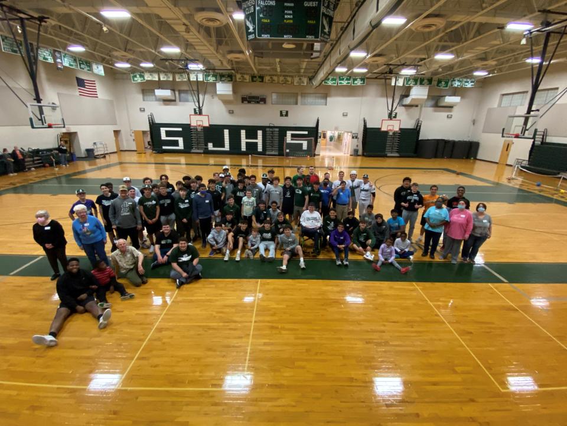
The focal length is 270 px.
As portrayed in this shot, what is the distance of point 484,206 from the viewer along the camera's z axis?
6309mm

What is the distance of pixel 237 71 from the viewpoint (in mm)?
23141

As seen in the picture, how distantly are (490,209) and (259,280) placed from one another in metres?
10.6

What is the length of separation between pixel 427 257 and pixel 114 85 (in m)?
29.8

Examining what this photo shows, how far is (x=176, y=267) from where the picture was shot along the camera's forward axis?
577 centimetres

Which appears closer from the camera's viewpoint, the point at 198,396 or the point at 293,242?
the point at 198,396

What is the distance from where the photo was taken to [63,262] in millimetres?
5609

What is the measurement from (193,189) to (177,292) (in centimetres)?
277

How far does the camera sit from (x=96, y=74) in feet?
73.8

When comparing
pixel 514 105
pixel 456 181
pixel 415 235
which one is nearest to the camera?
pixel 415 235

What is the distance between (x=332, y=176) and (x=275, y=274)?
11.1 meters

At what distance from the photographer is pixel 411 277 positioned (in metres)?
6.22

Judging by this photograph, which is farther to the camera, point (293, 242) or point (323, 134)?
point (323, 134)

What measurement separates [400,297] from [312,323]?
204 cm

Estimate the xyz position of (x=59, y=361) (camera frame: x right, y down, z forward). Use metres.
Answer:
(-3.24, 2.15, 3.90)

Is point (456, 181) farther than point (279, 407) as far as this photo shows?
Yes

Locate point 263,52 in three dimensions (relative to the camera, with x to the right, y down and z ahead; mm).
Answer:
(-609, -4777, 8039)

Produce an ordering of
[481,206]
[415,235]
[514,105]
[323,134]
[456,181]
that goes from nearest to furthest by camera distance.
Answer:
[481,206], [415,235], [456,181], [514,105], [323,134]

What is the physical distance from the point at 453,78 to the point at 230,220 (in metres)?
25.5

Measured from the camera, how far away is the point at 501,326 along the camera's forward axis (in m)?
4.76

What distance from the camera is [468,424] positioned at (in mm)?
3154

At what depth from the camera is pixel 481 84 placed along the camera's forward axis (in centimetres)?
2509

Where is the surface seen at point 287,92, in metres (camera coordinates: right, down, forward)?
(0.36, -11.18, 25.02)
